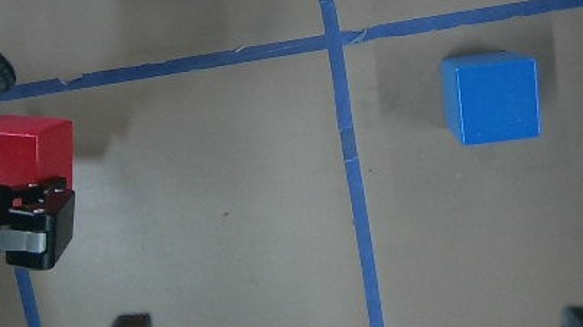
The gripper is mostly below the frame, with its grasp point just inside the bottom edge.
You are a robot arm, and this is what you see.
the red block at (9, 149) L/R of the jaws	left
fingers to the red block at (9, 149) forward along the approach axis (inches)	8.5
